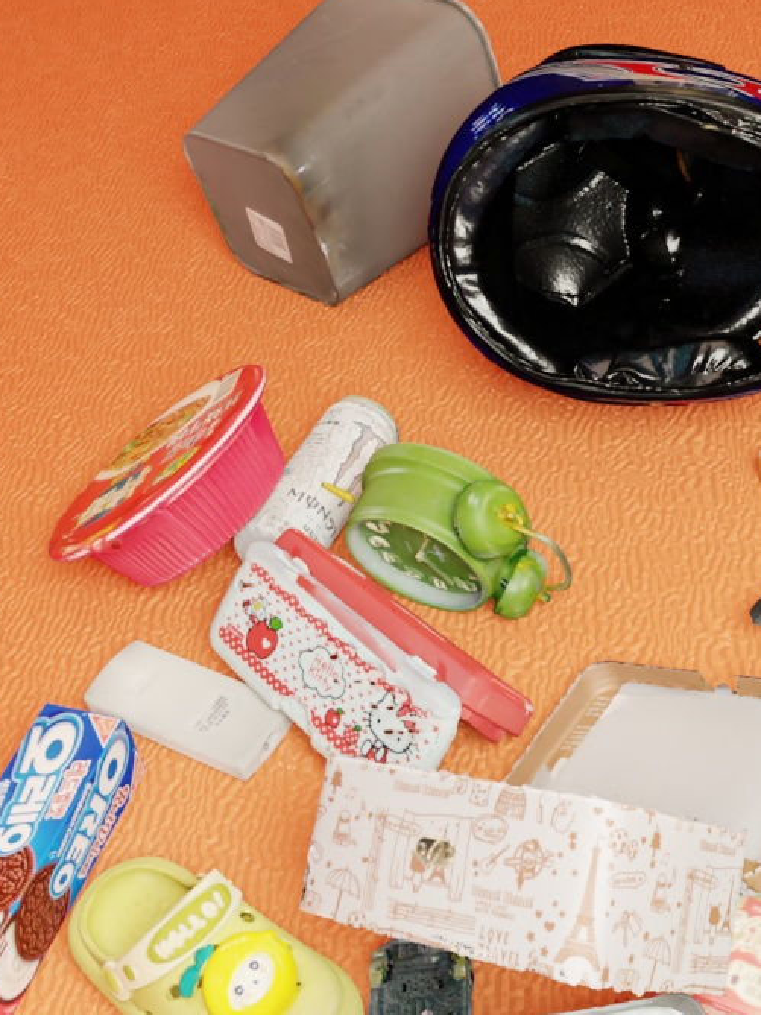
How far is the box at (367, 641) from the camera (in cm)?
84.4
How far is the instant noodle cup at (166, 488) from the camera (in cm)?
95.4
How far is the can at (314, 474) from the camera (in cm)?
97.7
